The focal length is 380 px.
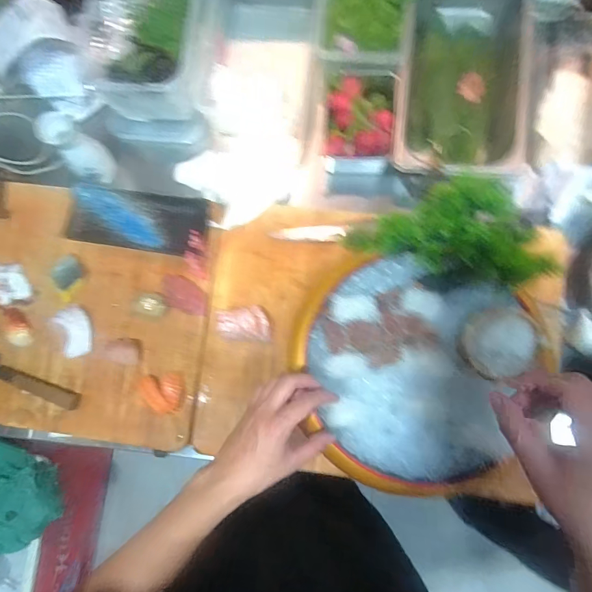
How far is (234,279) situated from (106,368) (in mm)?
231

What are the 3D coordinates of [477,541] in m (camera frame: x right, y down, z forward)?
(0.603, 0.830, 1.248)

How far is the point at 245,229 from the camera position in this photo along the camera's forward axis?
564 millimetres

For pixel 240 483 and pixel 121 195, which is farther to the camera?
pixel 121 195

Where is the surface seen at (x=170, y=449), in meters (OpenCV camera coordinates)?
(-0.184, 0.226, 0.523)

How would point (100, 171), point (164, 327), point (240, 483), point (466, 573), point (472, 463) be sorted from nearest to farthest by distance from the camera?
1. point (240, 483)
2. point (472, 463)
3. point (164, 327)
4. point (100, 171)
5. point (466, 573)

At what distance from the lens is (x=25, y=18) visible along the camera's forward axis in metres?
0.564

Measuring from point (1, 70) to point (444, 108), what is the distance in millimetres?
688

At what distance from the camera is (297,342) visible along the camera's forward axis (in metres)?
0.493

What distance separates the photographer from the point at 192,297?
53.1 centimetres

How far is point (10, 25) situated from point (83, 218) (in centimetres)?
29.6

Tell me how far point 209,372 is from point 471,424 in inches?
13.76

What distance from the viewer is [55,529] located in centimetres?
98.3

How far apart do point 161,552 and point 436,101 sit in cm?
71.9

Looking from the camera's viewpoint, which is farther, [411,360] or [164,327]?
[164,327]

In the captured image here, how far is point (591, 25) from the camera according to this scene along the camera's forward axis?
2.162 feet

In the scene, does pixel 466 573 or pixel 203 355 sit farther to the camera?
pixel 466 573

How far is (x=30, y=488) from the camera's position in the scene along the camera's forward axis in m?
0.912

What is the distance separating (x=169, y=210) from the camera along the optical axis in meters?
0.567

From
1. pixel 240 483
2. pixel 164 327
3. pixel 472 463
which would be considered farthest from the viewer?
pixel 164 327

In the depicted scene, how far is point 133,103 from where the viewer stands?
590mm

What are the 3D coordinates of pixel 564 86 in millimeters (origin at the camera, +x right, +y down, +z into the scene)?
(403, -311, 635)

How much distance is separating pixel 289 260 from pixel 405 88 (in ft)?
0.966
